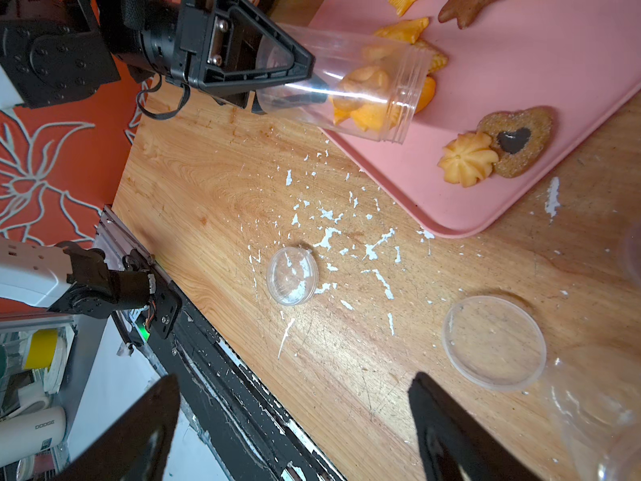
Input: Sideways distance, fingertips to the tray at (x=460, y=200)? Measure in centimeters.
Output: Right 14.4 centimeters
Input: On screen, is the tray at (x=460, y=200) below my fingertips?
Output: No
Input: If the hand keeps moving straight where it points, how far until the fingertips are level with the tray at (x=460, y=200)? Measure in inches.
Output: 6.4 inches
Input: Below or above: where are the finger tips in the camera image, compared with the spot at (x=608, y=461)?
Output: Above
